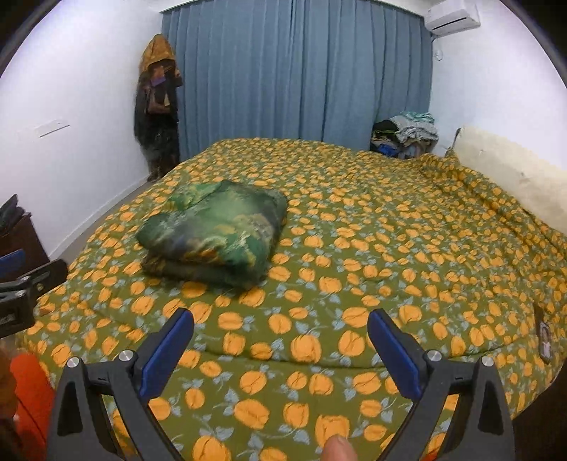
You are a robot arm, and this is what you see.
the green patterned garment at (216, 235) distance to camera:
38.1 cm
closer: the surface at (304, 62) or the surface at (236, 371):
the surface at (236, 371)
